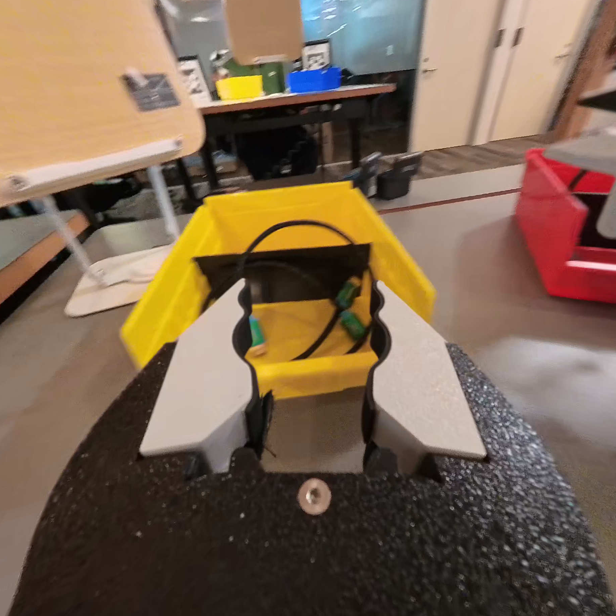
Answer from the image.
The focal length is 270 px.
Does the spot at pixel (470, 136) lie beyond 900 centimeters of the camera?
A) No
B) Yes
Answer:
A) No
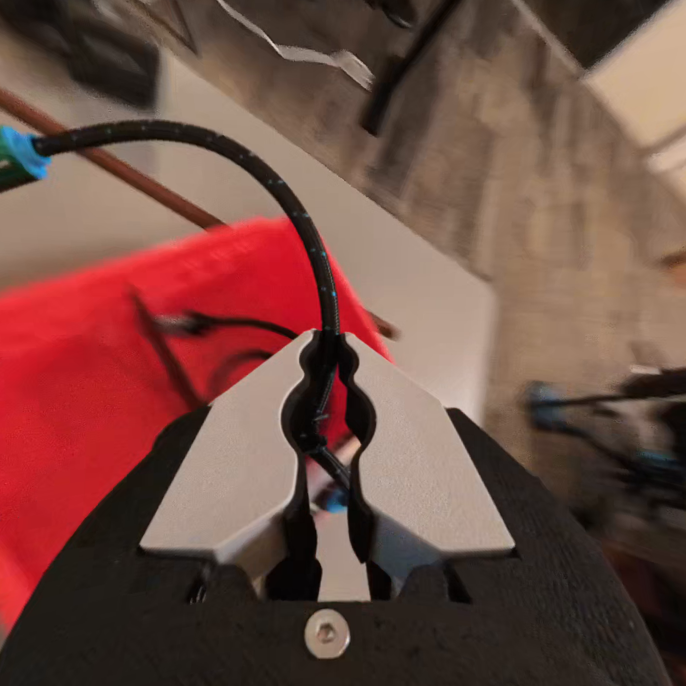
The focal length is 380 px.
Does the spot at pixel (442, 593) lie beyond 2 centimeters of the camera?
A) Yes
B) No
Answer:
A) Yes
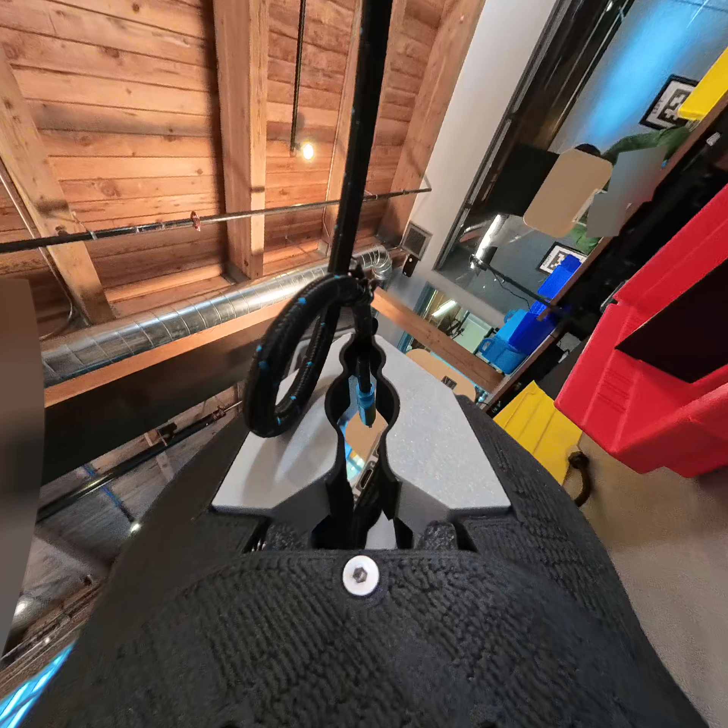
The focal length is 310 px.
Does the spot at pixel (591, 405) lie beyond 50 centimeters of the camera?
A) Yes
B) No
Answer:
B) No
